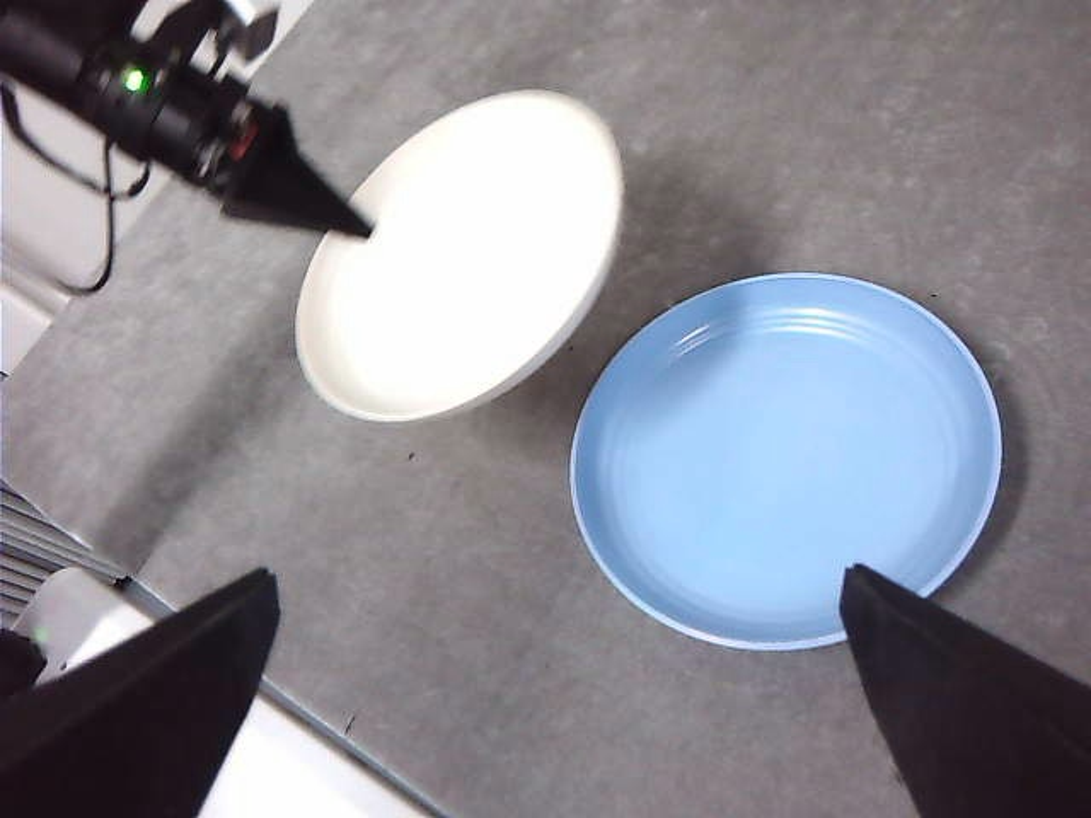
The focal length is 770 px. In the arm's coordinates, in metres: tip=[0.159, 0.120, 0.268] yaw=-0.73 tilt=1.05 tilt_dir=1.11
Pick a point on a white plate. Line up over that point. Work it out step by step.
White plate: at (461, 256)
Where the gripper would land: (823, 814)
Offset right in the picture: about -0.119 m
Offset up in the picture: about 0.254 m
Picture right, in the arm's axes = (cos(yaw), sin(yaw)) = (cos(-0.73), sin(-0.73)) = (0.745, -0.667)
Picture up, in the arm's axes = (-sin(yaw), cos(yaw)) = (0.667, 0.745)
Move = offset right * picture right + offset up * picture up = -0.119 * (0.745, -0.667) + 0.254 * (0.667, 0.745) = (0.081, 0.269) m
Goal = tip + move = (0.159, 0.120) + (0.081, 0.269) = (0.240, 0.389) m
Length of the move = sqrt(0.081^2 + 0.269^2) = 0.281 m
Lined up before moving (within 0.02 m)? 0.281 >= 0.02, so no
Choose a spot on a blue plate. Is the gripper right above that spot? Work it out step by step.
Blue plate: at (785, 454)
Where the gripper would land: (823, 814)
Offset right in the picture: about 0.014 m (as if seen from straight overhead; perspective puts the point's pixel left of the landing spot)
Offset up in the picture: about 0.158 m
Picture right, in the arm's axes = (cos(yaw), sin(yaw)) = (cos(-0.73), sin(-0.73)) = (0.745, -0.667)
Picture up, in the arm's axes = (-sin(yaw), cos(yaw)) = (0.667, 0.745)
Move = offset right * picture right + offset up * picture up = 0.014 * (0.745, -0.667) + 0.158 * (0.667, 0.745) = (0.116, 0.108) m
Goal = tip + move = (0.159, 0.120) + (0.116, 0.108) = (0.275, 0.228) m
Length of the move = sqrt(0.116^2 + 0.108^2) = 0.158 m
Lined up (within 0.02 m)? 0.158 >= 0.02, so no
